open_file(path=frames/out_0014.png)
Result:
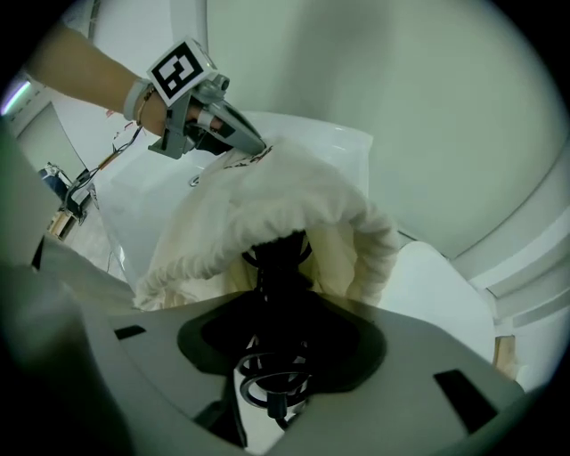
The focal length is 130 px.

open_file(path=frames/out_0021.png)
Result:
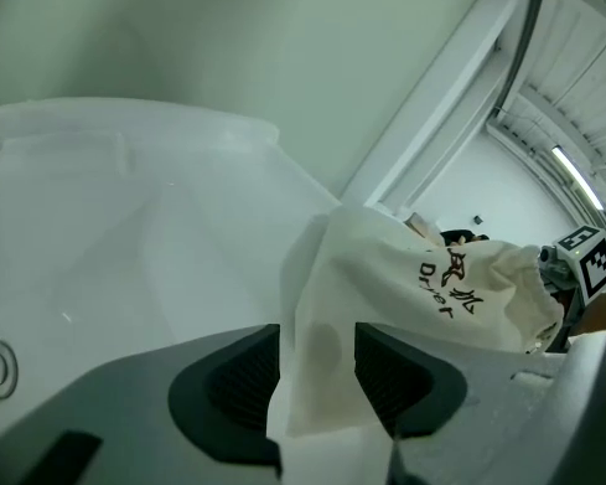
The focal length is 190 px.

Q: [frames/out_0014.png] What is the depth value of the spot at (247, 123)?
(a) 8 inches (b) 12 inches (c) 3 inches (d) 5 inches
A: a
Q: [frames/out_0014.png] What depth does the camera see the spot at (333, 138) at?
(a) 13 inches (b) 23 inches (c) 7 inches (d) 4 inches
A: a
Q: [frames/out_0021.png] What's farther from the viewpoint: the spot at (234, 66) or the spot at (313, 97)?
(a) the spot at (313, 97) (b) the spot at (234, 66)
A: a
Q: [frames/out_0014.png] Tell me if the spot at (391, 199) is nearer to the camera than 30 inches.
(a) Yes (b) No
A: a
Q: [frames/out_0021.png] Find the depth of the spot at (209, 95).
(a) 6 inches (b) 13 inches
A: b
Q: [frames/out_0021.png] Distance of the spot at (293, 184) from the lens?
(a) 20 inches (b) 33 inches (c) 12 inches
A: c
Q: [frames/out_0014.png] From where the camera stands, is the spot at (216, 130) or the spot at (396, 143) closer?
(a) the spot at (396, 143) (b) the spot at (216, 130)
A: b
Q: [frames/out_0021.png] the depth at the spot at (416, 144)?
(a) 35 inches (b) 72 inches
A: a
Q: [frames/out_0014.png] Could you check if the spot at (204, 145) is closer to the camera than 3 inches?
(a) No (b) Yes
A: a
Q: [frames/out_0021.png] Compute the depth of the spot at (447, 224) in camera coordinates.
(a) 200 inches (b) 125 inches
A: b
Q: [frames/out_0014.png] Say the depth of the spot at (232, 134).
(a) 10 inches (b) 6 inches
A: b
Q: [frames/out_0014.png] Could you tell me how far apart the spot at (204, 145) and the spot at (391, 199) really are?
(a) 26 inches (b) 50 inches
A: a
